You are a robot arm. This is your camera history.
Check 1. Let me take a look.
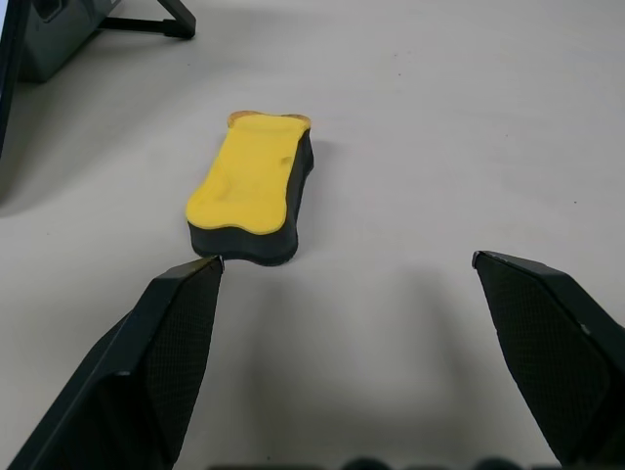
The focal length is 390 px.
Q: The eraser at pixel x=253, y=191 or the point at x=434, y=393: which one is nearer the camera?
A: The point at x=434, y=393.
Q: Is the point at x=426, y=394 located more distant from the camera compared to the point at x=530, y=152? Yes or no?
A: No.
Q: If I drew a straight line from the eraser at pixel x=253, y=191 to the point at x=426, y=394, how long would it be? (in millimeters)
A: Roughly 85 mm.
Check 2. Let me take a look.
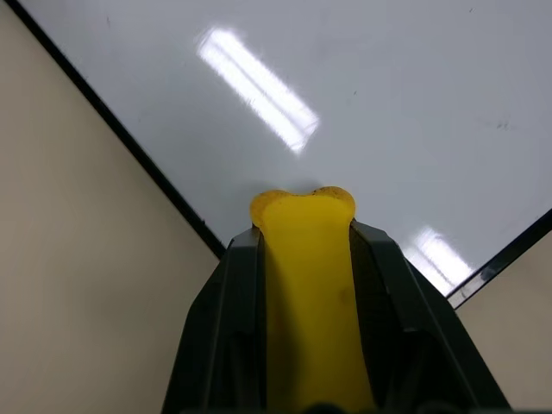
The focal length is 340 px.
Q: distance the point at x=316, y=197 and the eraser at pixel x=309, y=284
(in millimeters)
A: Roughly 25 mm.
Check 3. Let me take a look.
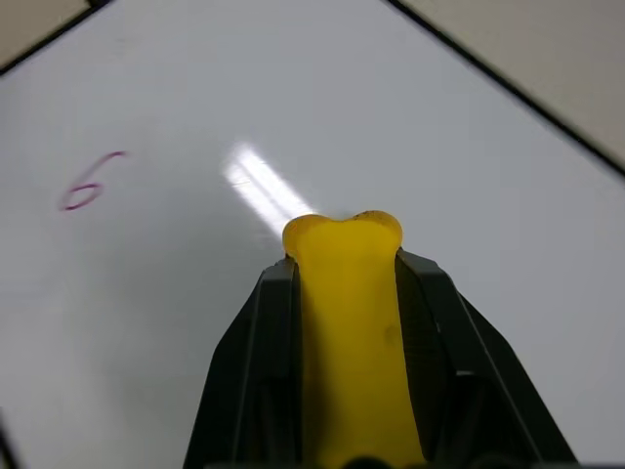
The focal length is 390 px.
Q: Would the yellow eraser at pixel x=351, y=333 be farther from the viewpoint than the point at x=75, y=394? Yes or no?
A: No.
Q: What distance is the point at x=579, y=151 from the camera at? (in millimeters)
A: Roughly 128 mm.
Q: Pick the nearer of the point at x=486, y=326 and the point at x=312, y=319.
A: The point at x=486, y=326.
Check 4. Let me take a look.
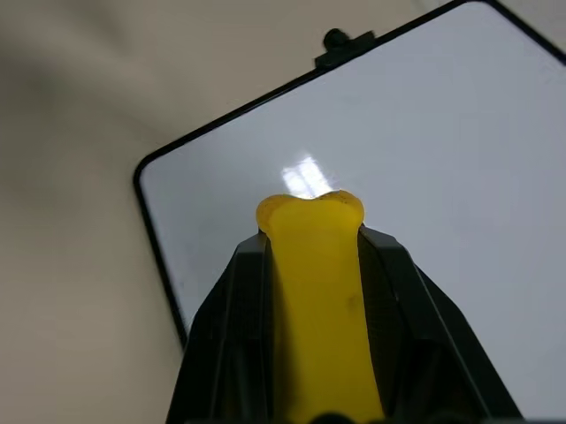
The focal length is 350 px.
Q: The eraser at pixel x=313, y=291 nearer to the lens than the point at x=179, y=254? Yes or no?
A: Yes.
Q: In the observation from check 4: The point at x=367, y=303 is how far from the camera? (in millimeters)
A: Roughly 87 mm.
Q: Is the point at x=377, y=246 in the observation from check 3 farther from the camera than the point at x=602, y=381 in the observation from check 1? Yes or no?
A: Yes.
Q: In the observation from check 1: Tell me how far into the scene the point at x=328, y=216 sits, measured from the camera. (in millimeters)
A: Roughly 156 mm.
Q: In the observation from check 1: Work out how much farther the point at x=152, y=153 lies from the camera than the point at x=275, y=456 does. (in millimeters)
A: Roughly 77 mm.
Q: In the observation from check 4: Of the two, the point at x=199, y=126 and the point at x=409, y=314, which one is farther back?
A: The point at x=199, y=126.
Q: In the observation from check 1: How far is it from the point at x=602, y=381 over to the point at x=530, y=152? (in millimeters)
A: Roughly 151 mm.
